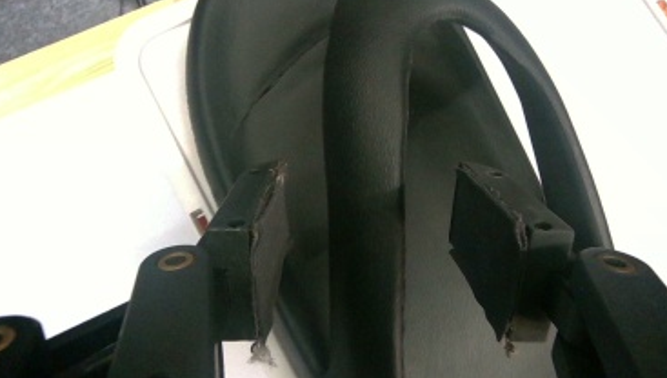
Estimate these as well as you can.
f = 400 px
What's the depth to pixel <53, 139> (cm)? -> Estimated at 32.4 centimetres.
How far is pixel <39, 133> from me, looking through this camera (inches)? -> That's 12.7 inches.
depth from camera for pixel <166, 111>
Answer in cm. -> Somewhere near 15.7 centimetres.
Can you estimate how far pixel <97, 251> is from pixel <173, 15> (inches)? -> Estimated: 9.0 inches.
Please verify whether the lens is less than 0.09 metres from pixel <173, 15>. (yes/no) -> no
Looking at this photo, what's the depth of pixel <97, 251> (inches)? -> It's 12.4 inches away.
